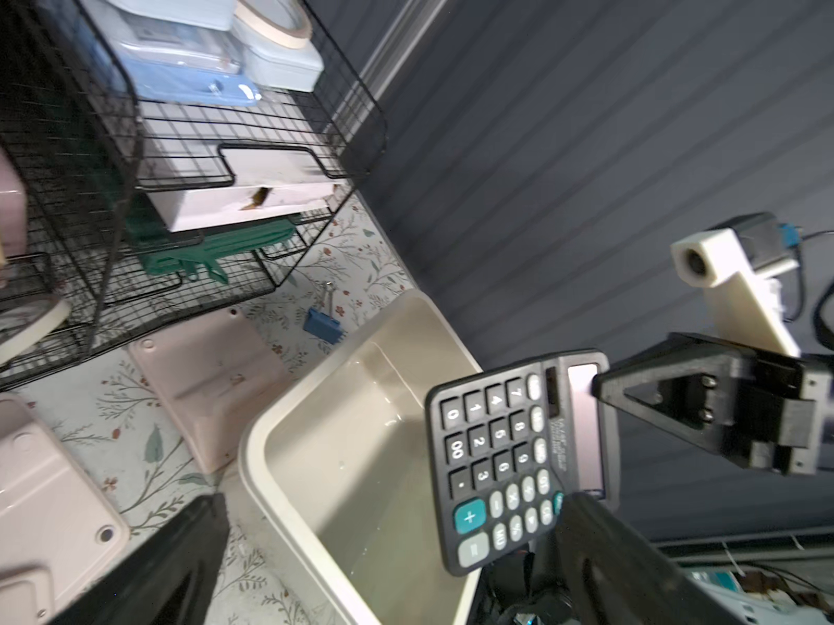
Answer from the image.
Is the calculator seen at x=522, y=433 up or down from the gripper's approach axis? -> down
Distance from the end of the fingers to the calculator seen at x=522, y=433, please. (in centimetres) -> 15.5
